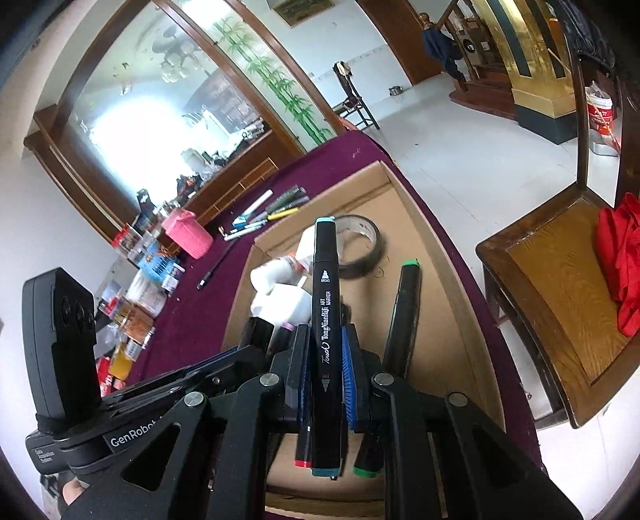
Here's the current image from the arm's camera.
Can you see the black art marker?
Answer:
yes
Of the green cap located at x=411, y=263 and pixel x=523, y=321, which is a longer way from the camera? Don't guess: give missing if it isn't shown.
Answer:
pixel x=523, y=321
Depth comparison between pixel x=195, y=98 and pixel x=399, y=353: which is farther?
Answer:
pixel x=195, y=98
